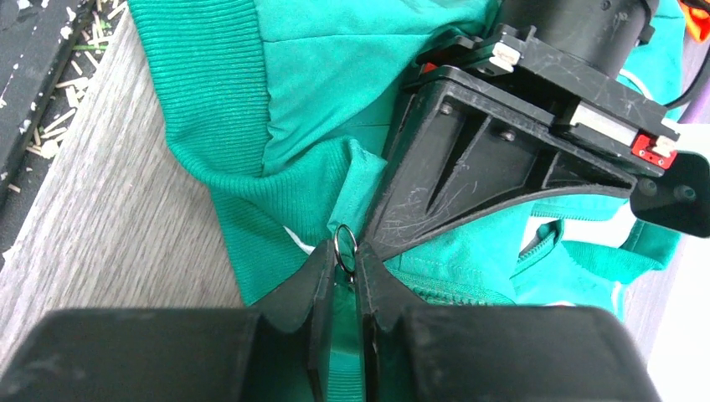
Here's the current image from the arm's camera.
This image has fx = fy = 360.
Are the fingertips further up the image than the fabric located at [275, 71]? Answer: no
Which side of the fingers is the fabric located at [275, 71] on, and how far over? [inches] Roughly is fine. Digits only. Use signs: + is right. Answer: -1
